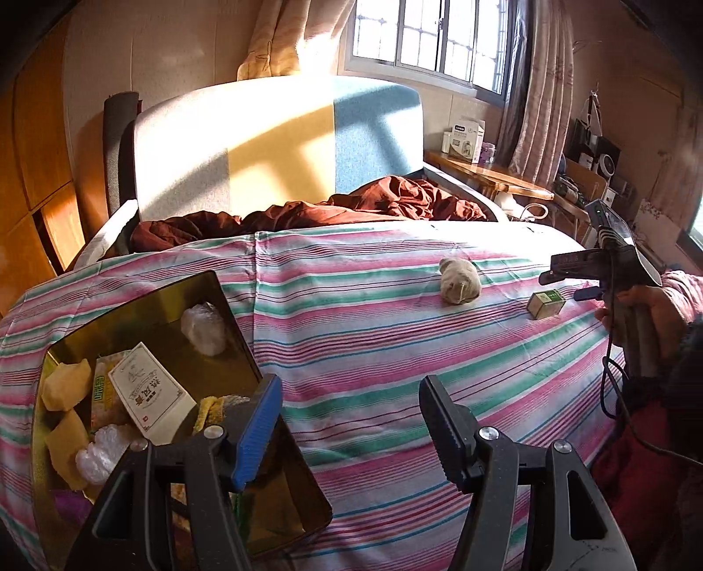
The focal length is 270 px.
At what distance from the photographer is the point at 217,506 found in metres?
0.045

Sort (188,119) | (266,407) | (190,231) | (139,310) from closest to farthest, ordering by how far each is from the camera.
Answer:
1. (266,407)
2. (139,310)
3. (190,231)
4. (188,119)

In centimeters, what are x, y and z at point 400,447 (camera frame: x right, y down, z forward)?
(4.2, 11.6, 20.0)

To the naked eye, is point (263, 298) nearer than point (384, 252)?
Yes

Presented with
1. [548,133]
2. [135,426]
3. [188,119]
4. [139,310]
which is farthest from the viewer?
[548,133]

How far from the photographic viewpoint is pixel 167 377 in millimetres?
174

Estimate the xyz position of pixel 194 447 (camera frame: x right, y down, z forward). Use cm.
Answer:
(-4.8, 4.3, 6.5)

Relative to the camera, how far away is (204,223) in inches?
19.57

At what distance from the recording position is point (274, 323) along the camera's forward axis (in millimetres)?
302

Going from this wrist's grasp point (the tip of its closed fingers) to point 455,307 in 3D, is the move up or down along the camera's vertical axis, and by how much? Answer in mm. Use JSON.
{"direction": "up", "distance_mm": 35}

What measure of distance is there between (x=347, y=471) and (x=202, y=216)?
0.555 meters

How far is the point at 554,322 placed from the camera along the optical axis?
0.337m

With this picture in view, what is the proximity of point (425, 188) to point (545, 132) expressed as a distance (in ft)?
4.115

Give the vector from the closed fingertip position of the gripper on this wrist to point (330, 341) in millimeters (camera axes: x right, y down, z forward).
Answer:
(-20, 0, 152)

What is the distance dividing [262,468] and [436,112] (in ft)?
5.218

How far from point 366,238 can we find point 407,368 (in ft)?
0.864

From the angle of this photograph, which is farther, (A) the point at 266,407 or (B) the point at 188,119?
(B) the point at 188,119

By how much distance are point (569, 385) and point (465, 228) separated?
400 millimetres

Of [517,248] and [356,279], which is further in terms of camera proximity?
[517,248]

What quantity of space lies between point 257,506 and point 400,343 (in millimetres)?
215

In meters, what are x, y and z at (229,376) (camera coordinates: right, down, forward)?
(-0.119, 0.068, 0.242)

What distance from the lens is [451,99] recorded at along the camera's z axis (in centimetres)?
107.3

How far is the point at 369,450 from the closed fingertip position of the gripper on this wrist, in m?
0.106

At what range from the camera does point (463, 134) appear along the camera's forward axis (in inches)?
41.69

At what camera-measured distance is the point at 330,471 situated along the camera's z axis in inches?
7.33

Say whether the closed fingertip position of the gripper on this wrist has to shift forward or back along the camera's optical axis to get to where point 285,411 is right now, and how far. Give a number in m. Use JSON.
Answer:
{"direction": "forward", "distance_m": 0.089}

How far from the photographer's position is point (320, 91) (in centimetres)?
72.7
